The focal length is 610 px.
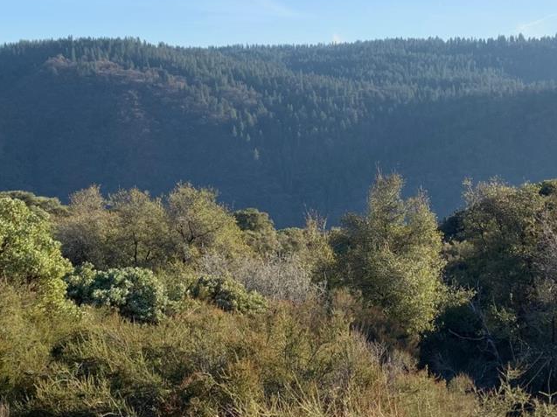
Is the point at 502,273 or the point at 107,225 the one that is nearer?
the point at 502,273

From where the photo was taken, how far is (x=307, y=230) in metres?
26.4

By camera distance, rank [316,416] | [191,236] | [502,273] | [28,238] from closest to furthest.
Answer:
[316,416] → [28,238] → [502,273] → [191,236]

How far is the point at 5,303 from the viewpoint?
10.3 meters

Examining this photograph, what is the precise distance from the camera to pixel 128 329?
1077 centimetres

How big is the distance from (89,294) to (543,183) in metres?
23.9

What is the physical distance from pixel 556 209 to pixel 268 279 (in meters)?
9.29

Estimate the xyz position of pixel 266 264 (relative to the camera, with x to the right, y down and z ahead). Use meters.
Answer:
(-0.28, 1.78, 19.38)

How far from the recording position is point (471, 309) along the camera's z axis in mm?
16168

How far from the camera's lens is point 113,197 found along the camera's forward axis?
110 ft

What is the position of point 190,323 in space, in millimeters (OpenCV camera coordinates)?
(-1397, 1901, 10314)

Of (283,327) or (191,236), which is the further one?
(191,236)

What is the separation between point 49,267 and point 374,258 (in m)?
7.65

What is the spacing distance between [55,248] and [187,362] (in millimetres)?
7292

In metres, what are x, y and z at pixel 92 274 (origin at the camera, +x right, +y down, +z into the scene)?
(-4.40, 1.60, 15.38)

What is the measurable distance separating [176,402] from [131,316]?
610 cm

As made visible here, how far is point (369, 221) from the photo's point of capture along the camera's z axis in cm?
1715

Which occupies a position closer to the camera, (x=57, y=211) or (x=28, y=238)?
(x=28, y=238)

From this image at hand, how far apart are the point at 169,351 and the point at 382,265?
7887 millimetres

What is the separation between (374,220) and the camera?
17.1 metres

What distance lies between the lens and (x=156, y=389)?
811 cm

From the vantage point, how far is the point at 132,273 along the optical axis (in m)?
15.2

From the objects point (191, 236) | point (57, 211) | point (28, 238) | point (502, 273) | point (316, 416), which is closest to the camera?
point (316, 416)
